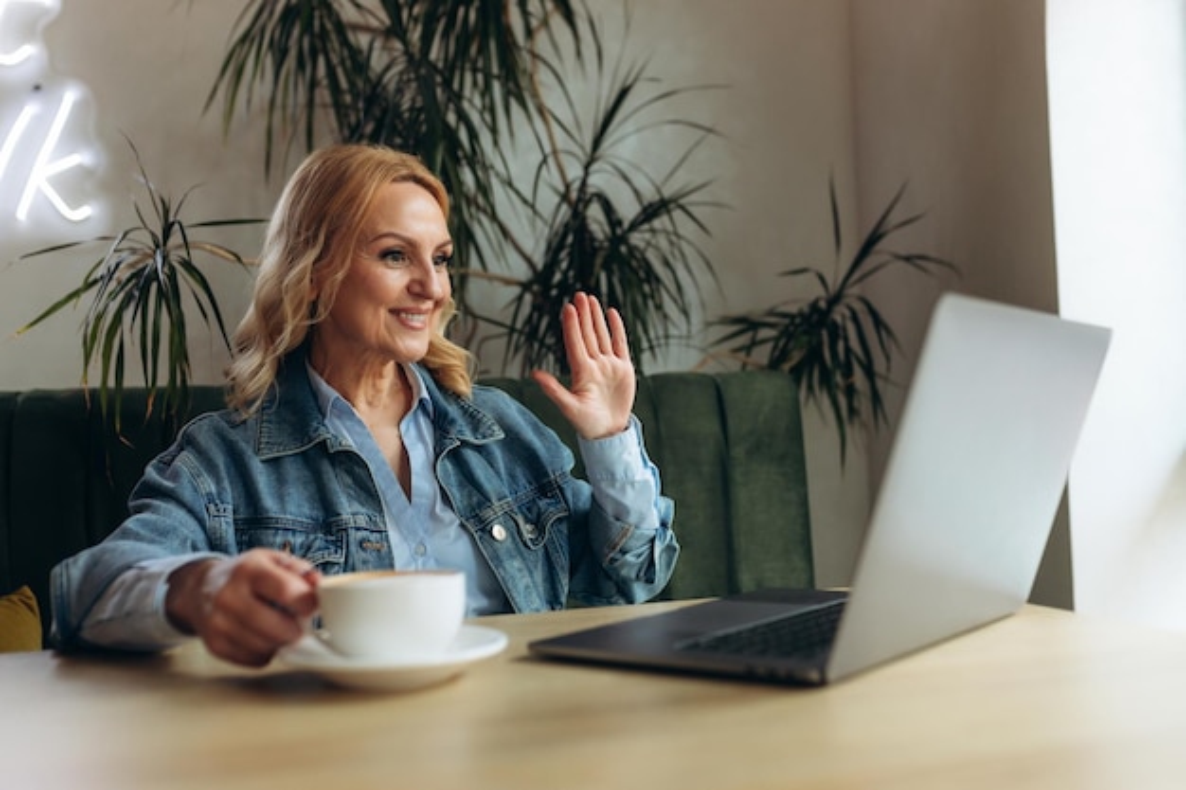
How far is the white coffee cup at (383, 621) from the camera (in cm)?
88.7
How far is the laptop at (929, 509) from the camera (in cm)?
90.6
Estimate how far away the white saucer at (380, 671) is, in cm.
89.0
